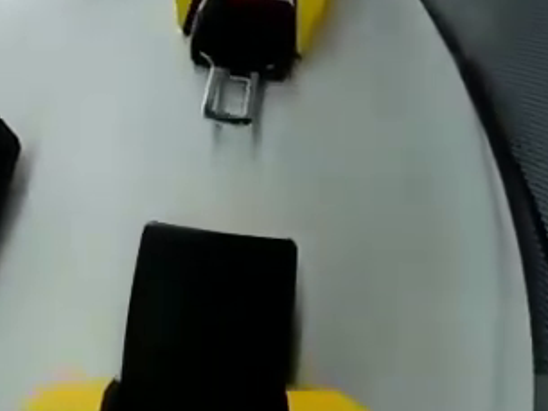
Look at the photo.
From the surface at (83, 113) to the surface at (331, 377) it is 156mm.
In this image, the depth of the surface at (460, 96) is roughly 214mm.
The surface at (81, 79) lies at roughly 165mm from the camera.
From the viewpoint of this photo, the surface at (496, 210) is 181mm away.
